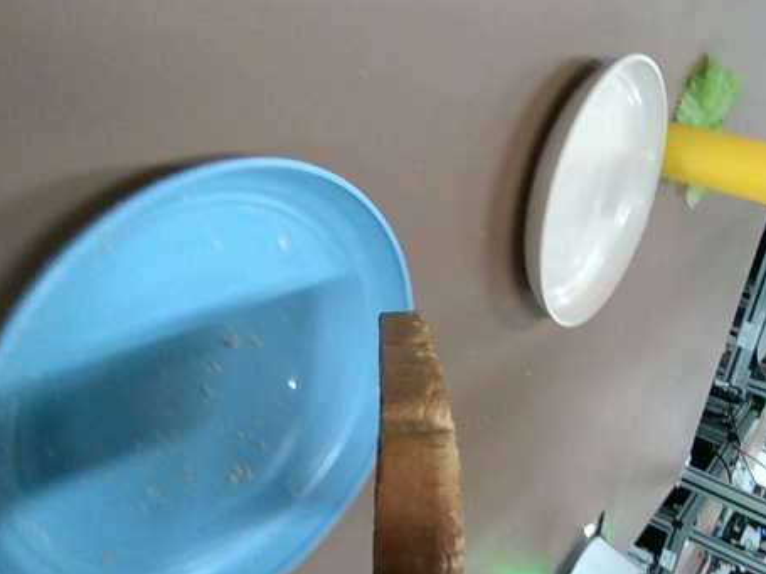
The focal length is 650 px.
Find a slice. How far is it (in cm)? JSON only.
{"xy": [416, 463], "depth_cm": 12.5}
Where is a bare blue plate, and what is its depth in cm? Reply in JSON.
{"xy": [133, 446], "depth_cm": 24.9}
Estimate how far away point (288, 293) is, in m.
0.289
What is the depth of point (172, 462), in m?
0.266
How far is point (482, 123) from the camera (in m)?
0.378
